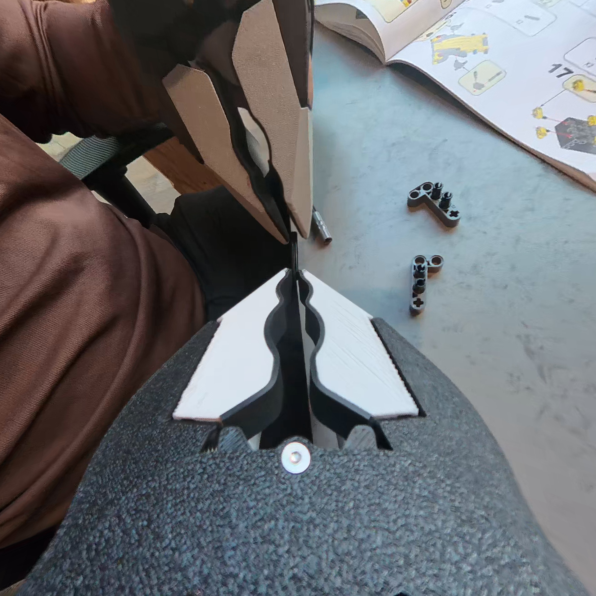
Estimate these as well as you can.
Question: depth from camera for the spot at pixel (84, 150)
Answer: 0.364 meters.

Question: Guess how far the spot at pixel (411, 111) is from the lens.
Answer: 0.177 meters.

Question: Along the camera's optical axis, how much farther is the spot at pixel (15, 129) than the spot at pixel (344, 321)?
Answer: 0.130 meters.

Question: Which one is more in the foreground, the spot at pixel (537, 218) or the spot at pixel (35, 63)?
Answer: The spot at pixel (537, 218).

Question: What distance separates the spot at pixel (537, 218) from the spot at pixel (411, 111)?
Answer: 0.111 meters.

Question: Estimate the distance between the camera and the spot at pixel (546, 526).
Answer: 0.097 meters.

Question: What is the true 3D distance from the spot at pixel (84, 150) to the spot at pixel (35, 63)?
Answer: 0.143 meters.

